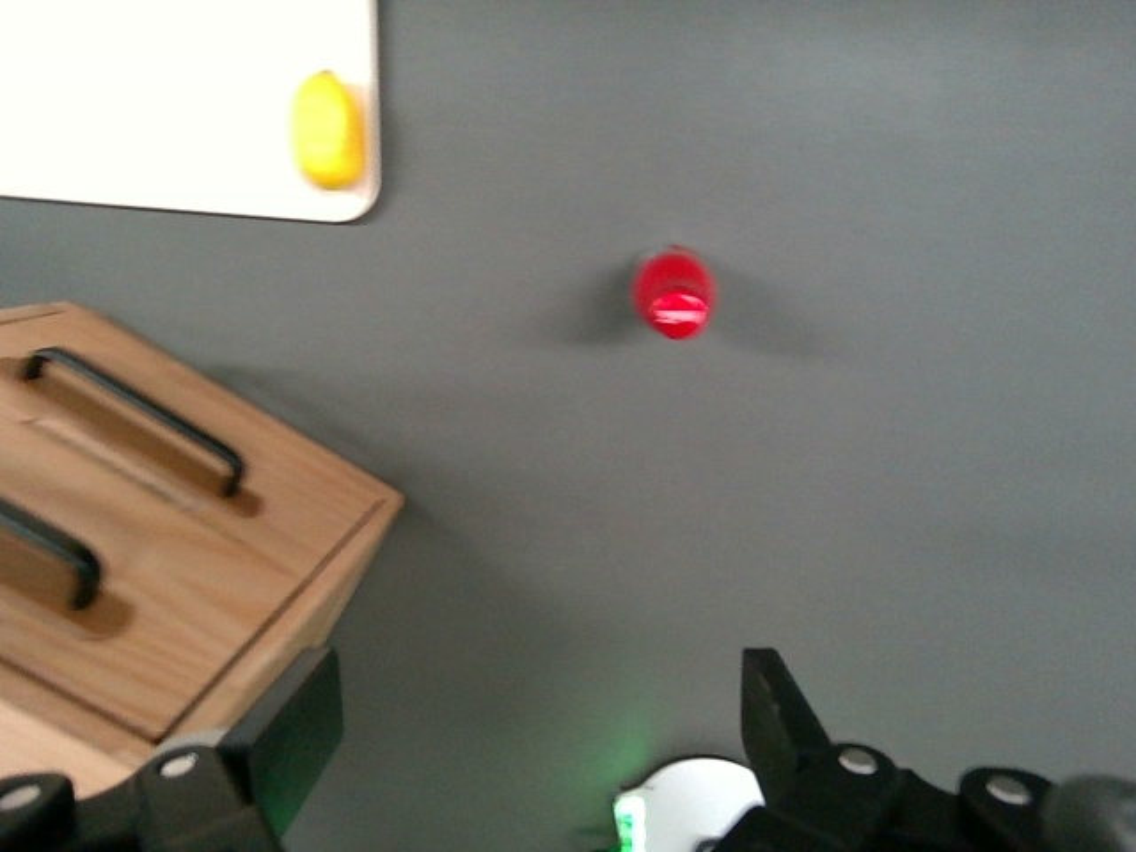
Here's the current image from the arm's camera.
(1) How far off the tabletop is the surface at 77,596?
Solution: Its height is 11.1 in.
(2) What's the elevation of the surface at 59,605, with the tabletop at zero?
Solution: It's 11.2 in up.
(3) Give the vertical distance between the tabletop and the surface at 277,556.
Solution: It's 6.5 in up.
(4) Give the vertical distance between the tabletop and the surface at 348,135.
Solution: Its height is 1.6 in.
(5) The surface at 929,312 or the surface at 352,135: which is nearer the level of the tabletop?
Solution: It's the surface at 929,312.
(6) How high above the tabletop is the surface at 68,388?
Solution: It's 4.6 in up.
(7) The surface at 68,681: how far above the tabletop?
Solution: Its height is 12.5 in.
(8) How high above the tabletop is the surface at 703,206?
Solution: It's 0.0 in up.
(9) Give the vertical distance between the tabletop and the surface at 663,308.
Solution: It's 7.3 in up.
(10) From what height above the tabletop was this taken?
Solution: The camera is at 22.3 in.
